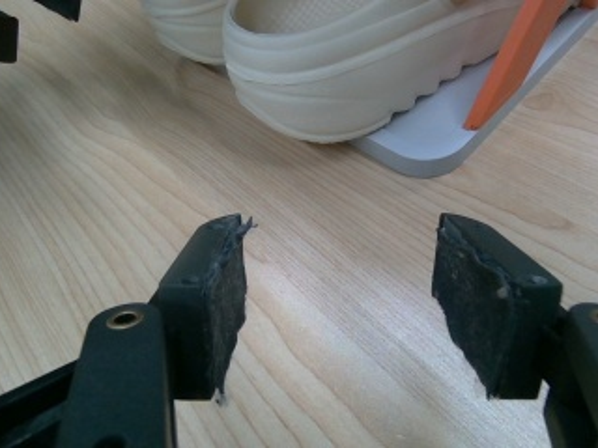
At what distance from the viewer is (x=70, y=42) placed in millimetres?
337

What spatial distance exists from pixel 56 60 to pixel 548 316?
37.7 cm

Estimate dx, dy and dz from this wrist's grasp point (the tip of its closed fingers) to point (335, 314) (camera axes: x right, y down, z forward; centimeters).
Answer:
(0.3, 3.0, 5.1)

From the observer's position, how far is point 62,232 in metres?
0.221

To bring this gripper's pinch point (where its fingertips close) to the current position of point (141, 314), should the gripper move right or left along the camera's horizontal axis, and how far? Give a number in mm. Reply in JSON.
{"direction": "left", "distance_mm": 38}

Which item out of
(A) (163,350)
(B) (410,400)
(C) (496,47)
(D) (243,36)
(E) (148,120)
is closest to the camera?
(A) (163,350)

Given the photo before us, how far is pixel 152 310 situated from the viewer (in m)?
0.070

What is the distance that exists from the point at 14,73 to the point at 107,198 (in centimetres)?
19.1

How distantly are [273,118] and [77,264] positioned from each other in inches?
4.86

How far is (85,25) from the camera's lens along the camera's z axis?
0.348m

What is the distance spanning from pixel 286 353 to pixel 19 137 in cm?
24.6

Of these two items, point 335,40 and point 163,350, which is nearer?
point 163,350

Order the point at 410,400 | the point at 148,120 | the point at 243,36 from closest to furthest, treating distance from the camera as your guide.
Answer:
the point at 410,400
the point at 243,36
the point at 148,120

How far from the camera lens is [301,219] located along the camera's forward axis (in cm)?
19.1

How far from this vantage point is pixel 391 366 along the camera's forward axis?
14.8cm

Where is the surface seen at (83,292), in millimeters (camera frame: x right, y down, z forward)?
(-103, 33, 196)

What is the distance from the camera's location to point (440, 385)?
14.1 cm

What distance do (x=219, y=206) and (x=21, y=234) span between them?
11.6 centimetres

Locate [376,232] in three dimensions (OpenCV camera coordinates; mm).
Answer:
(34, 4, 179)

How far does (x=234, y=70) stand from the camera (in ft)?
0.583

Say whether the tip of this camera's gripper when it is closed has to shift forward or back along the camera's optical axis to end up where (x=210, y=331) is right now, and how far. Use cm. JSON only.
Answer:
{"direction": "back", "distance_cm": 4.0}

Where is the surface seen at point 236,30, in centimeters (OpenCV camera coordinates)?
(-2.6, -8.0, 16.8)

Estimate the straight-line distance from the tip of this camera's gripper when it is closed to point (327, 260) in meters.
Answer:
0.066

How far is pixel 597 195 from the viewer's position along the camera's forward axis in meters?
0.167

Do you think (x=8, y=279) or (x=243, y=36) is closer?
(x=243, y=36)

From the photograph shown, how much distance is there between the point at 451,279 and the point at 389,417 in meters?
0.072
